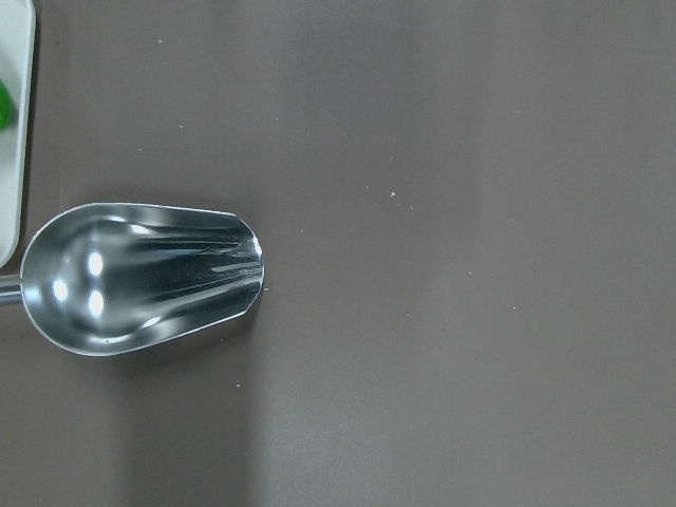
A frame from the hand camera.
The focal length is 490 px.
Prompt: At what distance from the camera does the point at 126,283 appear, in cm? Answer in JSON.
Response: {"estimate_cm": 32.7}

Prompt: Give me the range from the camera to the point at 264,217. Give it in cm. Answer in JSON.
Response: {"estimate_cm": 35.1}

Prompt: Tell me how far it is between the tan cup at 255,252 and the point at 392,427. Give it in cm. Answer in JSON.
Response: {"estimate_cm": null}

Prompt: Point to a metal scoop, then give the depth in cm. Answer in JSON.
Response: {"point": [144, 278], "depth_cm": 33.0}

